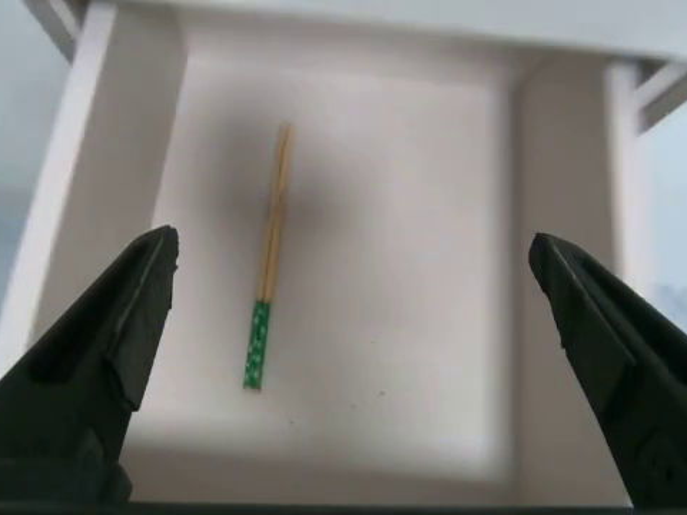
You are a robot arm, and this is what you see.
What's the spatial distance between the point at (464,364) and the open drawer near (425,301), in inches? 2.3 inches.
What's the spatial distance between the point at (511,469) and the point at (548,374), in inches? 3.4 inches.
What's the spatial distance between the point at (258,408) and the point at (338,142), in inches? 9.5 inches.
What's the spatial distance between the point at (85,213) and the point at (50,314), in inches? 2.6 inches.
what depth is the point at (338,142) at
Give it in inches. 16.9 inches.
